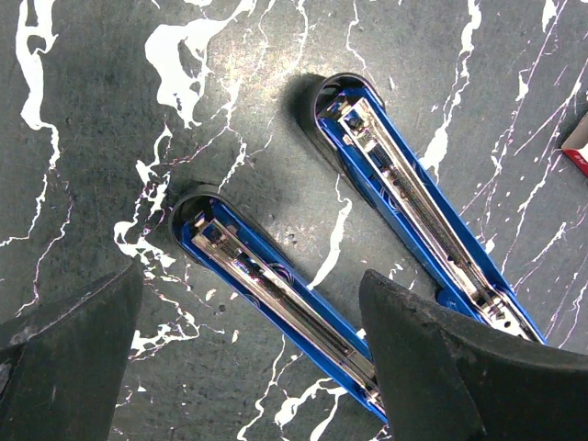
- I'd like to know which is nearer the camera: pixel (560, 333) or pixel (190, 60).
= pixel (190, 60)
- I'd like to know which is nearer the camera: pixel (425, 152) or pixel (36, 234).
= pixel (36, 234)
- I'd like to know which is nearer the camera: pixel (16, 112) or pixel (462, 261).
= pixel (16, 112)
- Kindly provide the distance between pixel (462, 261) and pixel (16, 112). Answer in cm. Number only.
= 20.7
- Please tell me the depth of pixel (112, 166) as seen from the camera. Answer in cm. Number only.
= 16.0
